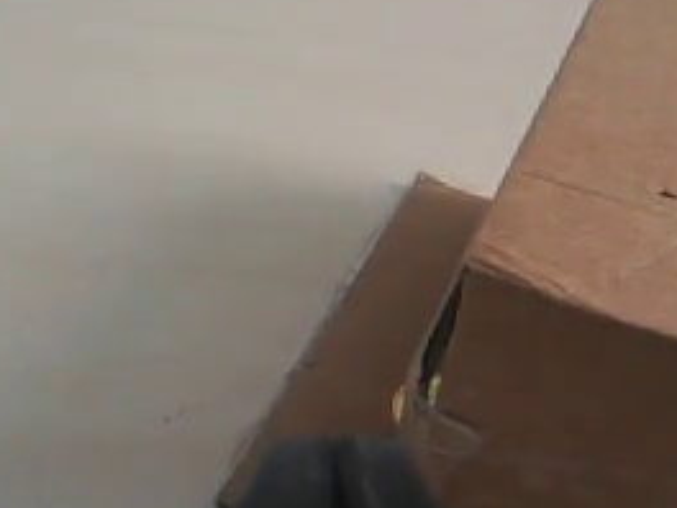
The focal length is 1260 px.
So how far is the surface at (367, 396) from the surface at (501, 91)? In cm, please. ~22 cm
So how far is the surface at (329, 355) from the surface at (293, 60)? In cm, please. ~20 cm
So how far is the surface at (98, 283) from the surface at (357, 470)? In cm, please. ~33 cm
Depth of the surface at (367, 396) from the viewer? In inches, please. ~15 in
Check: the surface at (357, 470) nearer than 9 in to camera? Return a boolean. true
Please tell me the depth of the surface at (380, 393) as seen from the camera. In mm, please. ~392 mm
